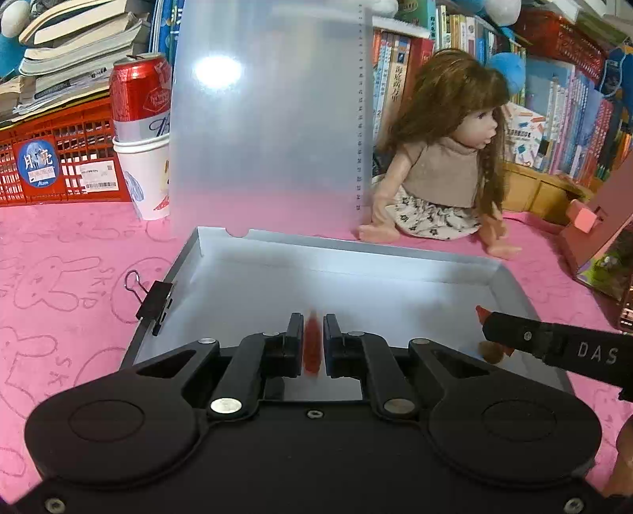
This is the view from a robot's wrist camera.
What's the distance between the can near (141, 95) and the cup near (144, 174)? 8.5 cm
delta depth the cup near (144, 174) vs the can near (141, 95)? 5.2 cm
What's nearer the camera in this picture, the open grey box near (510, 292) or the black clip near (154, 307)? the black clip
